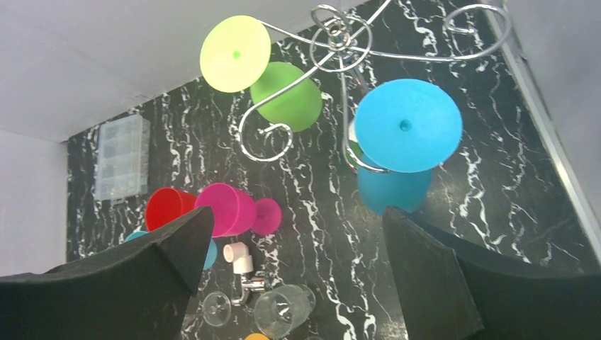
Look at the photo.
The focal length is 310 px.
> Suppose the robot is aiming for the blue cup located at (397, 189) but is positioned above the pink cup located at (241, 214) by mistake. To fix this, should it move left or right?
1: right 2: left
1
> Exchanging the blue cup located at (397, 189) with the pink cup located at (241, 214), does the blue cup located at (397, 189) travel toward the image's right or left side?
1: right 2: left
2
